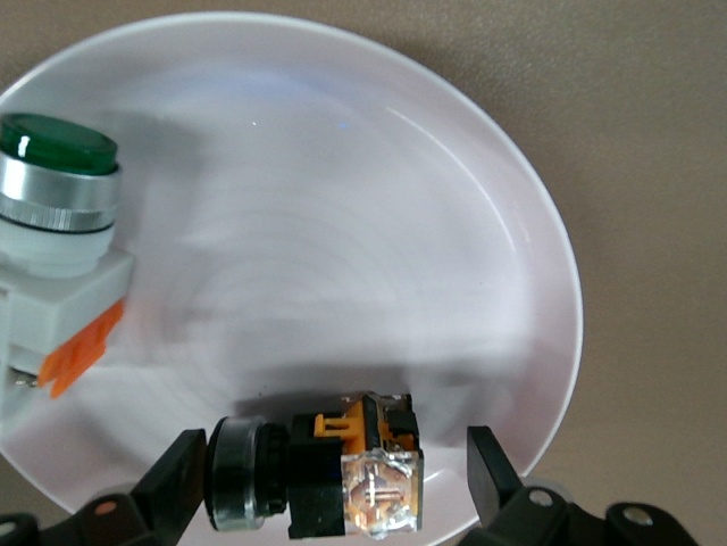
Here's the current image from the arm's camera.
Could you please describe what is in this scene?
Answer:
A pale, round plate sits on a plain brownish surface. On its left side is a white push-button component with a green cap, a metal ring and an orange part. Near the bottom, a black component with orange and clear parts lies between two black gripper fingers.
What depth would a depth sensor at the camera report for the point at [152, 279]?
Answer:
around 137 mm
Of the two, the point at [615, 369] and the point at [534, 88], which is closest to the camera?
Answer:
the point at [534, 88]
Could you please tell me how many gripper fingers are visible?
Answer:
There are two gripper fingers visible.
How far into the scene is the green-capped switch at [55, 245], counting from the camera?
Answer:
around 104 mm
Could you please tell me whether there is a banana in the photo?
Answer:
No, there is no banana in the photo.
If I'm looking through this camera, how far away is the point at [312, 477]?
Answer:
around 132 mm
